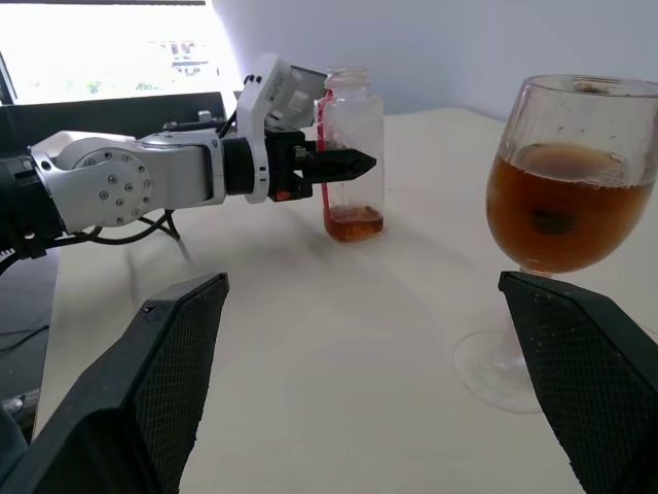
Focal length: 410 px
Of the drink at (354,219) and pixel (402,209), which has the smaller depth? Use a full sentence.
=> Of the drink at (354,219) and pixel (402,209), the one in front from the camera's view is the drink at (354,219).
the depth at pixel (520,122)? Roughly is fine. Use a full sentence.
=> Measured from the camera, pixel (520,122) is 19 centimetres away.
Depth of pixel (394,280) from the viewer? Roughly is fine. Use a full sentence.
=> Measured from the camera, pixel (394,280) is 35 centimetres away.
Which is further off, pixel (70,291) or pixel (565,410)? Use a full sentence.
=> Ranking pixel (70,291) and pixel (565,410) by depth, the farther comes out as pixel (70,291).
